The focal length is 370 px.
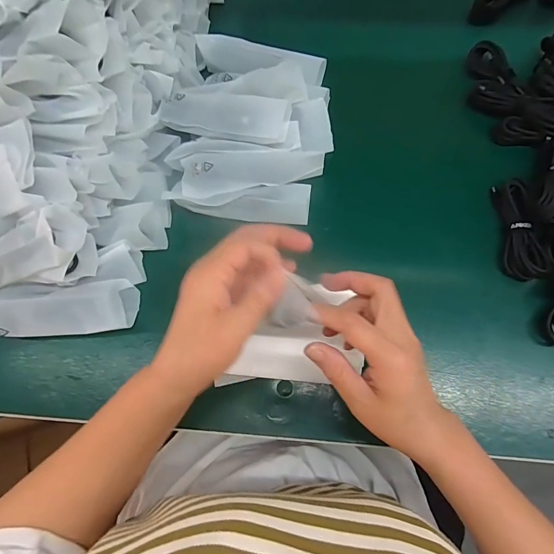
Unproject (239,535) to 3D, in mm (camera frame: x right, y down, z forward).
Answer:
(-20, 145, 208)

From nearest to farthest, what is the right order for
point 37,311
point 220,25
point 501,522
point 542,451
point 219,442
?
point 501,522 → point 542,451 → point 37,311 → point 219,442 → point 220,25

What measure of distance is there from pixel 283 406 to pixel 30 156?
327mm

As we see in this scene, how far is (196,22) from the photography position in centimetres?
47.1

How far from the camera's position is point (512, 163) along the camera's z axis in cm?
40.1

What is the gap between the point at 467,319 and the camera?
0.372 m

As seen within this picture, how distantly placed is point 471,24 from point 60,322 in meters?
0.622

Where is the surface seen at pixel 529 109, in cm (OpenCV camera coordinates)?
(28.0, -18.6, 38.8)

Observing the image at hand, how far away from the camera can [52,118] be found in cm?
35.3

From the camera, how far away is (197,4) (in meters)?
0.465

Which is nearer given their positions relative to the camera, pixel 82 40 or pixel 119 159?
pixel 82 40

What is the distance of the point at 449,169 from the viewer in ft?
1.375

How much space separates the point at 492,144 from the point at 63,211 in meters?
0.464

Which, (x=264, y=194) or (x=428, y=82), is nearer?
(x=264, y=194)

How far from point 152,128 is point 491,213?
0.393 meters

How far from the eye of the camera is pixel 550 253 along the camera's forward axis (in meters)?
0.353

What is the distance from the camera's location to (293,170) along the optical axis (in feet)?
1.325

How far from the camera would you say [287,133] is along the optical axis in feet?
1.371

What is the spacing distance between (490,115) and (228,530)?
485 mm

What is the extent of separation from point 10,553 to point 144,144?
36.8cm

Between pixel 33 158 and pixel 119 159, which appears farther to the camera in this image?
pixel 119 159

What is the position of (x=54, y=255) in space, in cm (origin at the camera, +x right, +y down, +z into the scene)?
(-20.2, -2.0, 35.2)

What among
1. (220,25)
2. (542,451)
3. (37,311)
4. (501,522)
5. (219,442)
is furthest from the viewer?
(220,25)
